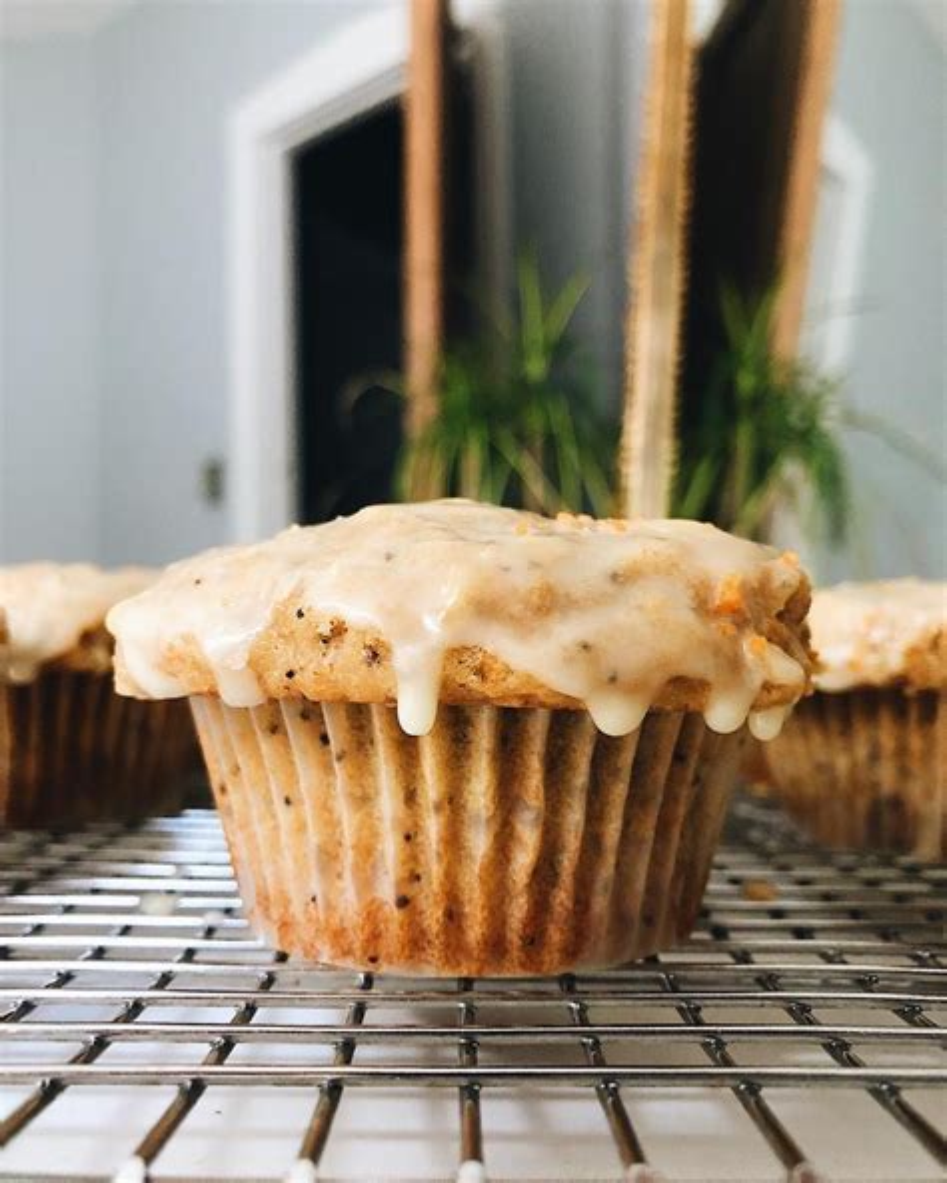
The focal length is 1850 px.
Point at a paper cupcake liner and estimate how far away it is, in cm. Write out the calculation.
Pixel: (468, 834)
Edges: (224, 822), (716, 842)
Span in the image = sqrt((716 - 224)**2 + (842 - 822)**2) = 492 px
True span ~ 5.8 cm
Distance from the camera = focal length * true span / span in the image = 1850 * 5.8 / 492 = 21.8 cm
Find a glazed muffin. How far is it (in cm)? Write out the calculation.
Pixel: (474, 724)
Edges: (120, 688), (786, 712)
Span in the image = sqrt((786 - 120)**2 + (712 - 688)**2) = 666 px
True span ~ 7.8 cm
Distance from the camera = focal length * true span / span in the image = 1850 * 7.8 / 666 = 21.7 cm
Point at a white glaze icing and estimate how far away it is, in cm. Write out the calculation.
Pixel: (492, 602)
Edges: (114, 608), (774, 614)
Span in the image = sqrt((774 - 114)**2 + (614 - 608)**2) = 660 px
True span ~ 7.3 cm
Distance from the camera = focal length * true span / span in the image = 1850 * 7.3 / 660 = 20.5 cm
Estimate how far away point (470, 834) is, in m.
0.218
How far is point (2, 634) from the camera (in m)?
0.269
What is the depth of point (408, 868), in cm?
22.0
